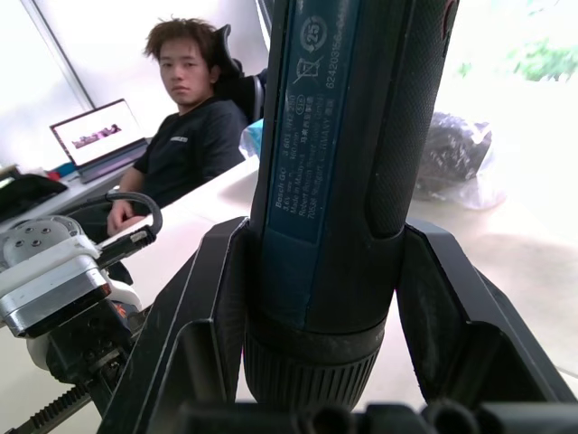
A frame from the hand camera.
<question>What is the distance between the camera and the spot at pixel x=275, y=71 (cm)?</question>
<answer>Approximately 6.7 cm.</answer>
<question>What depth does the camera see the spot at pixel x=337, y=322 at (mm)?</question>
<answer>Approximately 78 mm.</answer>
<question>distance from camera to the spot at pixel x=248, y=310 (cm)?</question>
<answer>Approximately 8.5 cm.</answer>
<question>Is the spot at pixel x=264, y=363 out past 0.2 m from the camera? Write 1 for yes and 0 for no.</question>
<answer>0</answer>
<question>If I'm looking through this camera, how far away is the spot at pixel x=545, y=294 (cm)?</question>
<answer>Approximately 27.9 cm.</answer>
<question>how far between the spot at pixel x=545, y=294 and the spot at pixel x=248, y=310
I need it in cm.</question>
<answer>Approximately 29.3 cm.</answer>
